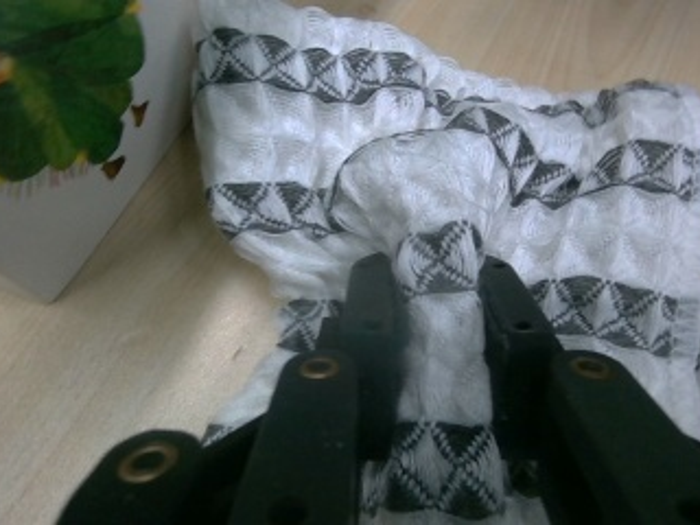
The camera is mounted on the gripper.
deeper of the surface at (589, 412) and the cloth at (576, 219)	cloth at (576, 219)
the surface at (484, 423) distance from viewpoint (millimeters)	78
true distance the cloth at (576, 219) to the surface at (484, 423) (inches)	1.8
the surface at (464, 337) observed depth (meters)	0.082
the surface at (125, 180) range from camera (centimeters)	12.1
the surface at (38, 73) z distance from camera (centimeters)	8.6
